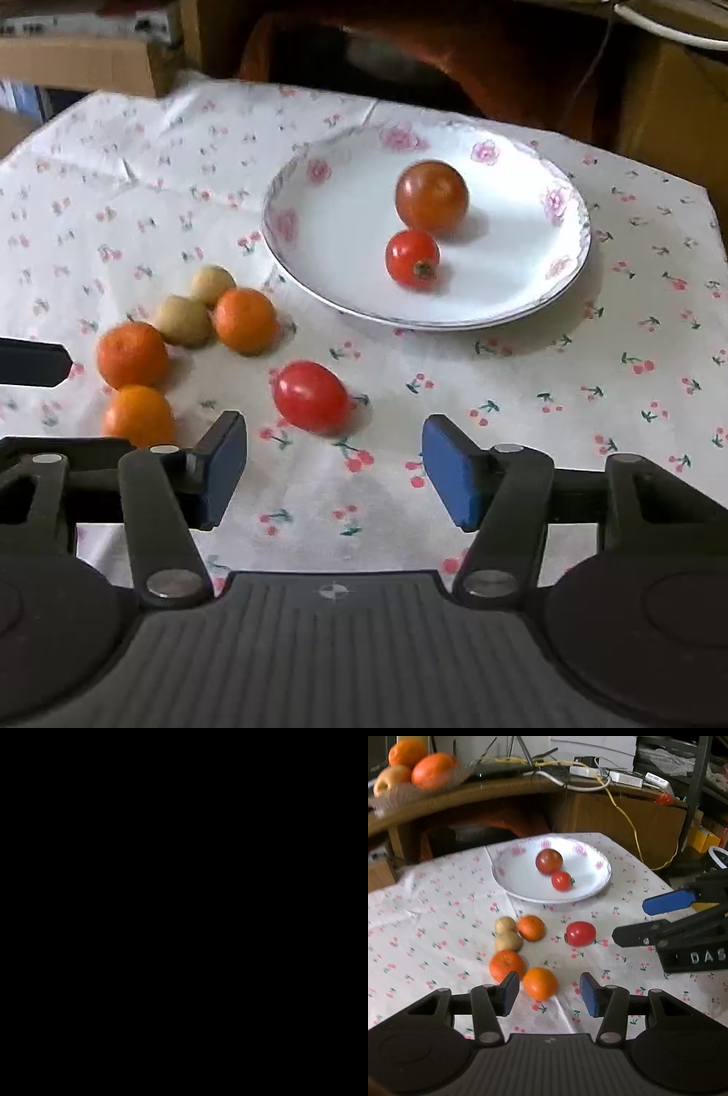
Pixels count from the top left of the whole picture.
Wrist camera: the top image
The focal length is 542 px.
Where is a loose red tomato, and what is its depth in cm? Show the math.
Pixel: (311, 397)
Edge pixels: (273, 382), (352, 412)
Size in pixels = sqrt((352 - 273)^2 + (412 - 382)^2) = 85 px
Actual size: about 3.7 cm
Depth = focal length * actual size / size in pixels = 542 * 3.7 / 85 = 23.6 cm
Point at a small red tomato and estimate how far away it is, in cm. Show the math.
Pixel: (411, 259)
Edge pixels: (412, 229), (412, 291)
Size in pixels = 291 - 229 = 62 px
Actual size: about 3.2 cm
Depth = focal length * actual size / size in pixels = 542 * 3.2 / 62 = 28.0 cm
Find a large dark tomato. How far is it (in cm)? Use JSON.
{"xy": [431, 196], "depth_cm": 28.8}
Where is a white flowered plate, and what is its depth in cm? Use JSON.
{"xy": [332, 248], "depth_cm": 30.7}
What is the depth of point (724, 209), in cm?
37.0
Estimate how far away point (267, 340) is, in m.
0.266
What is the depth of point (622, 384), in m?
0.241
